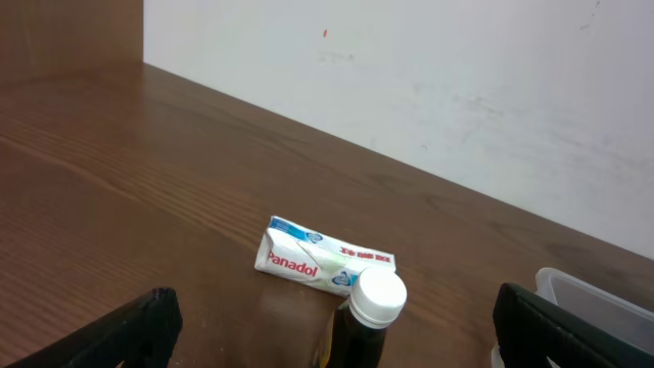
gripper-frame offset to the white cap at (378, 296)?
2.8 cm right; 6.4 cm down; 6.6 cm forward
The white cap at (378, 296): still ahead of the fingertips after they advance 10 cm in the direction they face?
no
